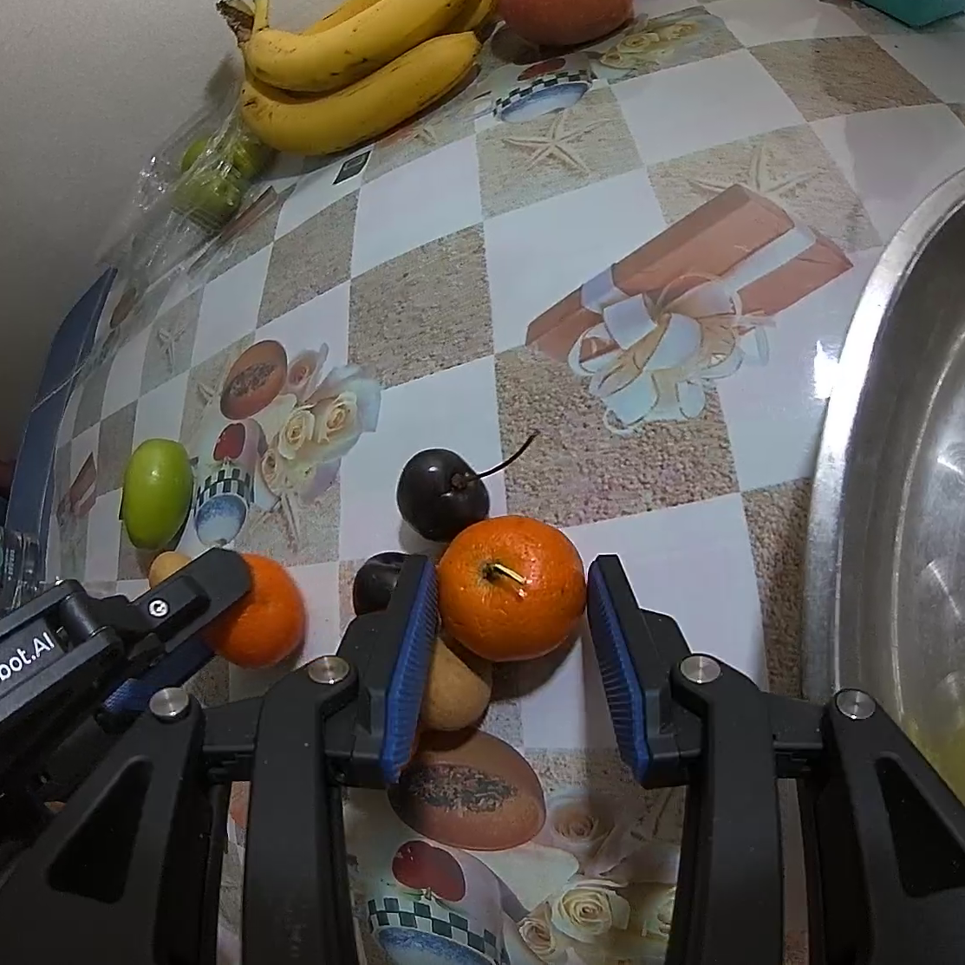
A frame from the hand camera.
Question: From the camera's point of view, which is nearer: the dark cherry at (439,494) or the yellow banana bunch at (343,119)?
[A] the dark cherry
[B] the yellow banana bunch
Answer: A

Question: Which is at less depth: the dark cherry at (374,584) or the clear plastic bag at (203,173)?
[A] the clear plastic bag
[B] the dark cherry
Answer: B

